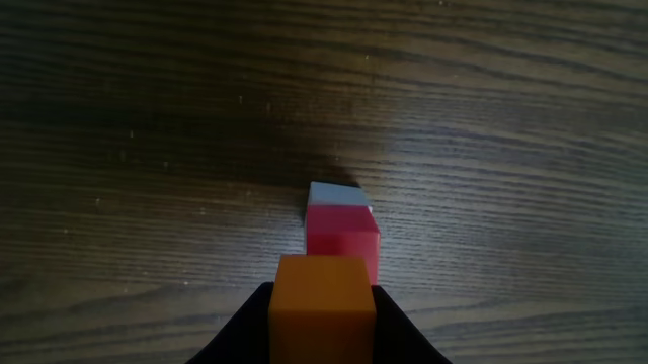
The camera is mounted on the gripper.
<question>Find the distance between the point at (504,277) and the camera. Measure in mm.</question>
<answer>180</answer>
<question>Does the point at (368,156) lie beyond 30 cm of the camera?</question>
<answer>no</answer>
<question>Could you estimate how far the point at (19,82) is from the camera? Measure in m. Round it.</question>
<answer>0.14</answer>
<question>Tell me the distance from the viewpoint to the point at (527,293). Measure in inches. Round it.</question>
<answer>7</answer>
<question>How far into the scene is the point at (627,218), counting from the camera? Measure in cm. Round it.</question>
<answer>17</answer>
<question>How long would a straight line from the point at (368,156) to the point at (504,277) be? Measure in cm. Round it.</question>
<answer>10</answer>
